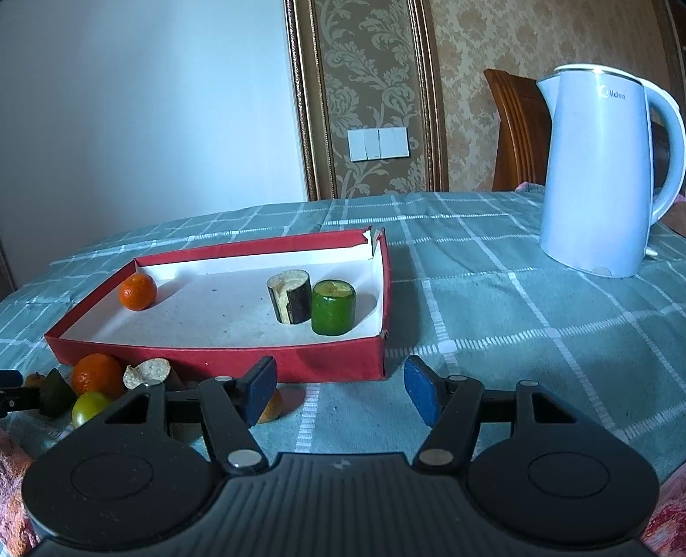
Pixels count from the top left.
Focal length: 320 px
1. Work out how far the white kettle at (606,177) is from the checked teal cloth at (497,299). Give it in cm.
Approx. 18.9 centimeters.
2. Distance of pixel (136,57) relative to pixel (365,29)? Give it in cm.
Approx. 70.6 centimeters.
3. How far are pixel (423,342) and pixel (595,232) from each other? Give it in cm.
Approx. 23.7 centimeters.
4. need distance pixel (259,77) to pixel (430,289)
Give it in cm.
Approx. 84.7 centimeters.
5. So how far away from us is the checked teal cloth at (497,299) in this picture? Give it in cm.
Approx. 26.4 centimeters.
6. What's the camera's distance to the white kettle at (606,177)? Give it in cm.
Approx. 24.6 centimeters.
